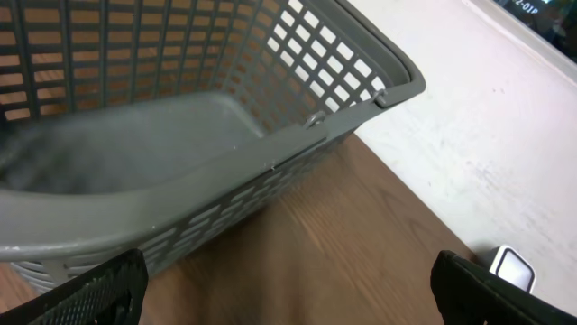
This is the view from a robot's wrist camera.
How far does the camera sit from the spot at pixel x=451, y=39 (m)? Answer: about 0.569 m
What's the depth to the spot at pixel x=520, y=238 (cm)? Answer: about 60.6 cm
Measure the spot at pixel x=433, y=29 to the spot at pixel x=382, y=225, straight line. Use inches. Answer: about 15.9 in
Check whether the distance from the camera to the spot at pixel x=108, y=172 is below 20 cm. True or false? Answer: false
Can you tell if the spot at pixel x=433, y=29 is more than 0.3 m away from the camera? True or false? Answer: true
